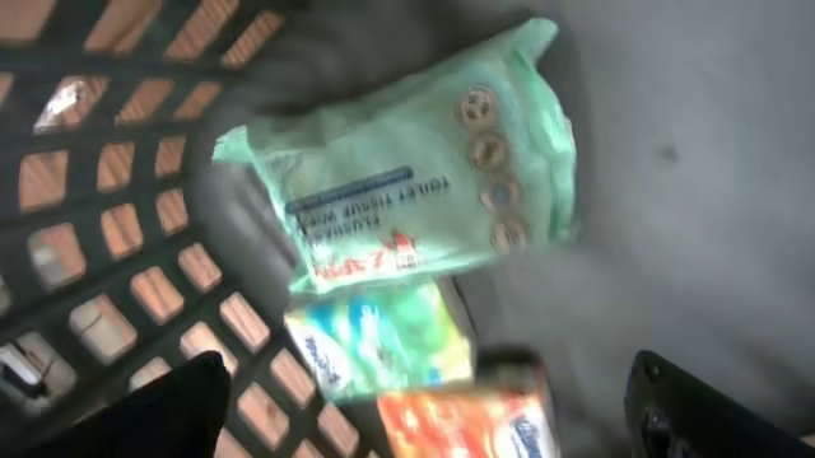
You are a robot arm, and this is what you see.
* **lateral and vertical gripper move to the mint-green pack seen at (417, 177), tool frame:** 0.3 cm to the right; 2.6 cm up
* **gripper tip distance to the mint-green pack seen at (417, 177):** 6.9 cm
